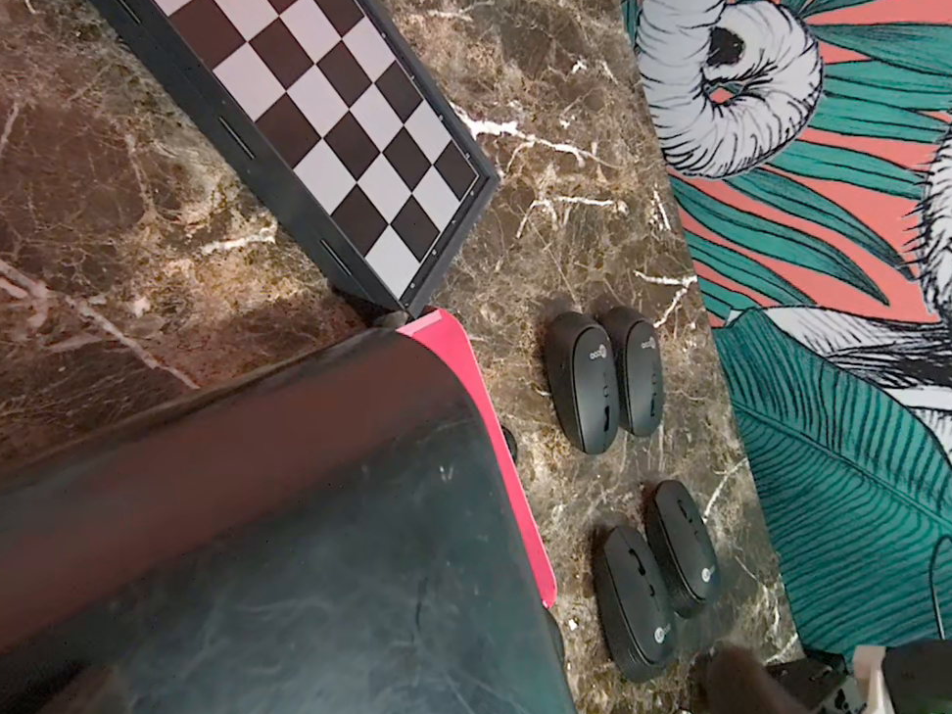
In a straight line, how far is the chessboard at pixel [258, 28] from the fingertips?
1) 100.5 centimetres
2) 30.4 centimetres
3) 55.3 centimetres
2

In a straight line, how far is the black mouse at pixel [578, 351] from the fingertips?
1) 9.5 centimetres
2) 74.4 centimetres
3) 37.4 centimetres
4) 18.8 centimetres
3

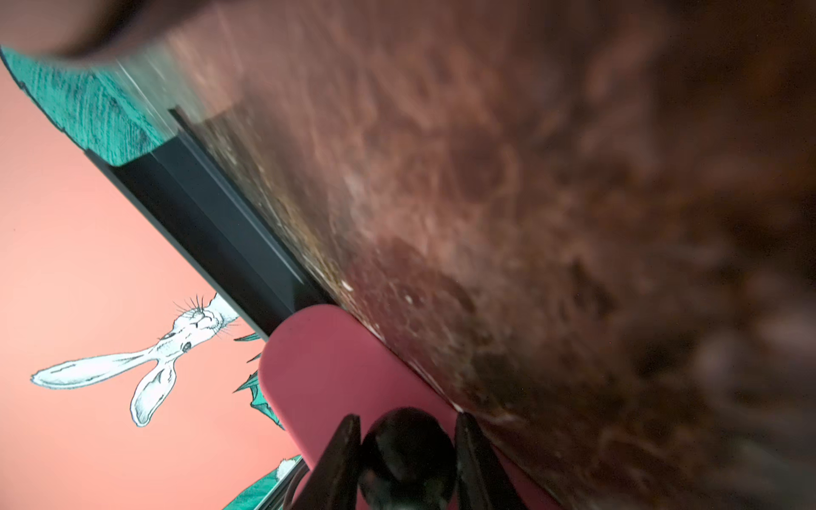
In a straight line, how far is the small black round knob at pixel [406, 454] from the fingertips?
1.6 centimetres

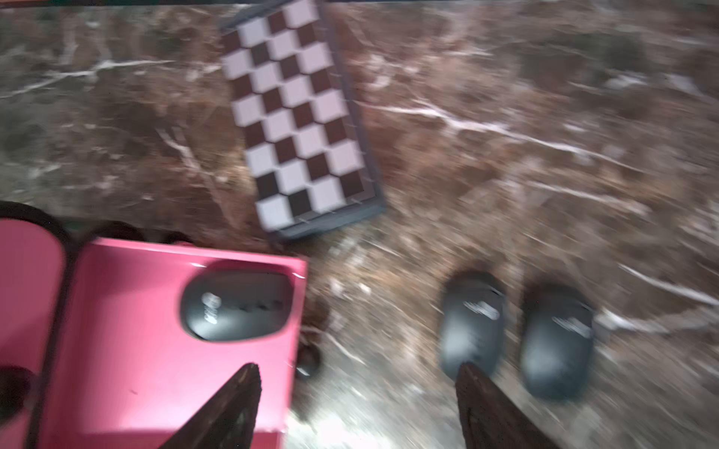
In a straight line, how far is the chessboard at pixel [311, 165] from the fingertips?
1) 19.6 centimetres
2) 41.5 centimetres
1

